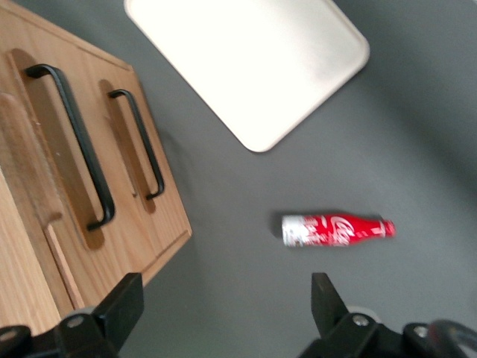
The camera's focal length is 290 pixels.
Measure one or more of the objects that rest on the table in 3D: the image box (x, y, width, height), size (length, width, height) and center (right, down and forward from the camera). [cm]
red coca-cola bottle: [282, 214, 114, 33]; [19.1, 4.9, 4.0]; [17.6, 8.8, 50.6] cm

